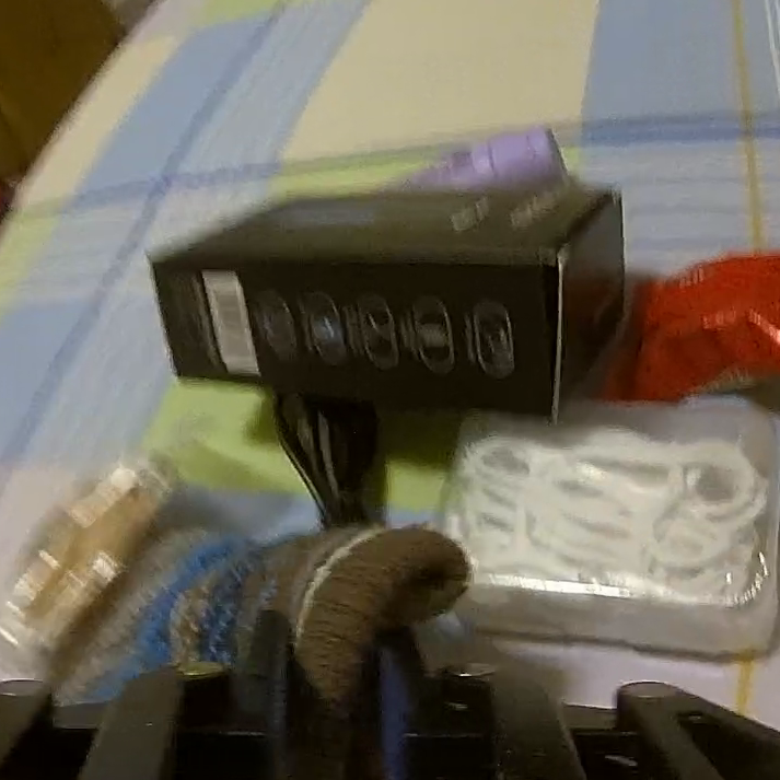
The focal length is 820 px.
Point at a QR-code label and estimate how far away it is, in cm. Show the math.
Location: (231, 325)
Opposite edges: (219, 272), (241, 373)
Size in the image = √((241 - 219)² + (373 - 272)²) = 103 px
Actual size ≈ 3.2 cm
Depth = focal length · actual size / size in the image = 820 · 3.2 / 103 = 25.5 cm
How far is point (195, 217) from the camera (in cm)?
38.9
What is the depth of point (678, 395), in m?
0.23
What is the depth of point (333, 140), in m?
0.38
